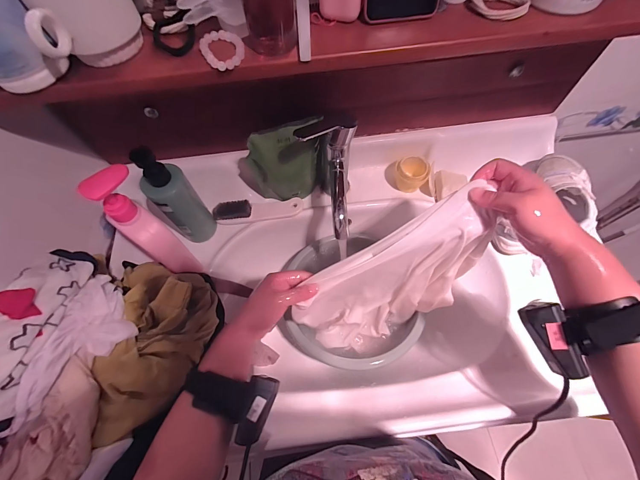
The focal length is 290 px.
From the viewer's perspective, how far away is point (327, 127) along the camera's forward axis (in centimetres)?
38.1

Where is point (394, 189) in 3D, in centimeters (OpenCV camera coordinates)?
(14.3, -9.7, 56.4)

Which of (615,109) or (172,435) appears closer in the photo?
(172,435)

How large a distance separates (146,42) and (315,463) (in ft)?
1.404

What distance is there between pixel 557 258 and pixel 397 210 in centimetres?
29.2

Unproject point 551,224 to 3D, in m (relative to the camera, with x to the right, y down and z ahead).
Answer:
(0.221, -0.014, 0.279)

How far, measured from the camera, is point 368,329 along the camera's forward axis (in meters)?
0.533

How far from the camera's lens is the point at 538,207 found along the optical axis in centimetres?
28.2

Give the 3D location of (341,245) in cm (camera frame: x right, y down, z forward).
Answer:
(3.4, 0.8, 45.2)

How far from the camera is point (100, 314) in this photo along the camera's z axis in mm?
332

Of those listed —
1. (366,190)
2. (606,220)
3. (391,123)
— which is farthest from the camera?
(606,220)

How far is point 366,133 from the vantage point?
51.1 centimetres

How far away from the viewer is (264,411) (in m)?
0.335

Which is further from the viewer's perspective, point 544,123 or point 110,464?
point 544,123

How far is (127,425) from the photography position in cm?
33.0

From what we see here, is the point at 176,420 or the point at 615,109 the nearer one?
the point at 176,420

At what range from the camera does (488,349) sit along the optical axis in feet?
1.560

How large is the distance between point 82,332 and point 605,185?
4.088 ft

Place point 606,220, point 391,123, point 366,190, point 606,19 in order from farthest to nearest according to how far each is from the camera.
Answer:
point 606,220 → point 366,190 → point 391,123 → point 606,19

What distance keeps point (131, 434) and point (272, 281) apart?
9.28 inches

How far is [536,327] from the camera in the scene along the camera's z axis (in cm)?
28.2

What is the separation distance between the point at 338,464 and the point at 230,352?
17.2 centimetres

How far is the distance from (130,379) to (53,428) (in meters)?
0.073
